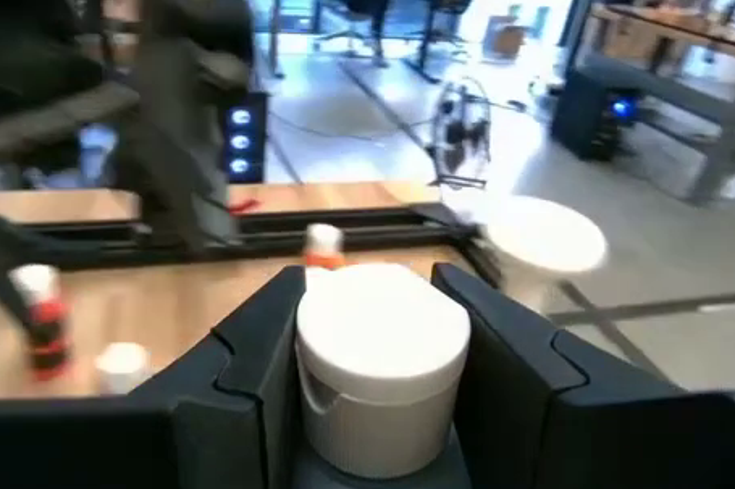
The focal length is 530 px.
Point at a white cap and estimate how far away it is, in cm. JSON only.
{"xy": [382, 339], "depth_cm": 7.7}
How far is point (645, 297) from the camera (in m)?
2.08
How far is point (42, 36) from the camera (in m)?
0.19
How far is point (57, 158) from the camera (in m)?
0.21
